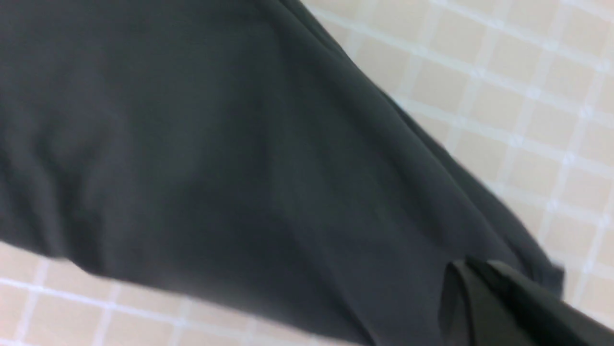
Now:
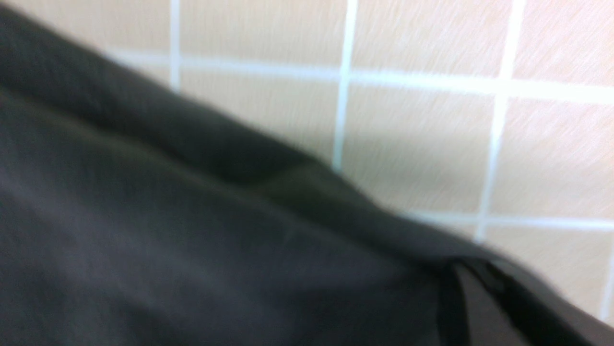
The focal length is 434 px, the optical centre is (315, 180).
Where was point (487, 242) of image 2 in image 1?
[484, 184]
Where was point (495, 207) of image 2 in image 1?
[490, 170]
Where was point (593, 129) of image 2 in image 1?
[534, 145]
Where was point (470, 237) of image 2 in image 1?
[478, 181]
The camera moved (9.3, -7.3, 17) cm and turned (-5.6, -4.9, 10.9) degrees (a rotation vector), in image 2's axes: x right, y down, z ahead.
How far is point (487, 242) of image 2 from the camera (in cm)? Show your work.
In image 1: (484, 184)
Lens distortion: small
Corrected for the turn = (484, 184) rotated by (5.6, 4.9, -10.9) degrees = (523, 104)
Parallax in y = 104 - 242 = -138 px
Pixels from centre = 104 - 180 = -76 px
Depth = (focal length * move down - pixels from centre * move ahead) / parallax = (434 * (-7.3) - (-76) * 17) / (-138) = (-3168.2 - (-1292)) / (-138) = -1876.2 / (-138) = 13.6 cm
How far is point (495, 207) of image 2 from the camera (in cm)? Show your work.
In image 1: (490, 170)
Lens distortion: small
Corrected for the turn = (490, 170) rotated by (5.6, 4.9, -10.9) degrees = (527, 88)
Parallax in y = 88 - 207 = -119 px
Pixels from centre = 88 - 180 = -92 px
Depth = (focal length * move down - pixels from centre * move ahead) / parallax = (434 * (-7.3) - (-92) * 17) / (-119) = (-3168.2 - (-1564)) / (-119) = -1604.2 / (-119) = 13.5 cm
